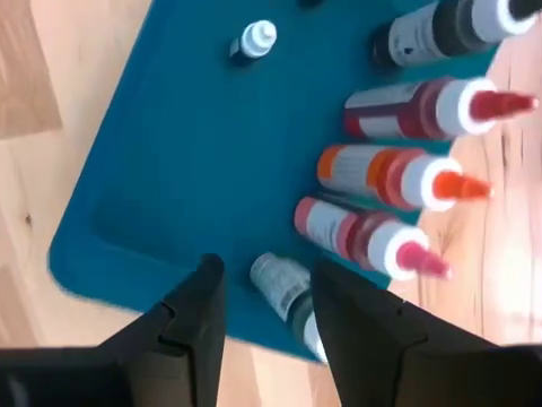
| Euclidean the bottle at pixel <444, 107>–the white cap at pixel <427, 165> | 3.2 cm. |
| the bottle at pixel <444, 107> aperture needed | 3.2 cm. |
